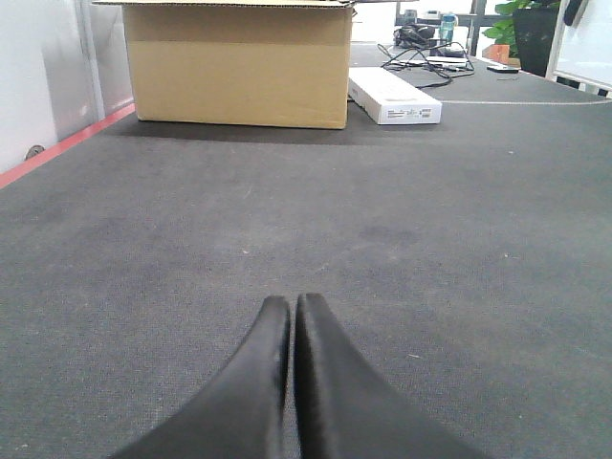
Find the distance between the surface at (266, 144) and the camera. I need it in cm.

88.9 cm

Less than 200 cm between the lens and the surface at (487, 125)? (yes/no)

yes

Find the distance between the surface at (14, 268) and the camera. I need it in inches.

18.5 in

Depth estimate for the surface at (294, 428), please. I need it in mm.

296 mm

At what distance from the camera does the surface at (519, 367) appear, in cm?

35.1 cm

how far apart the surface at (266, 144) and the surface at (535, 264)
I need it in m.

0.530 m

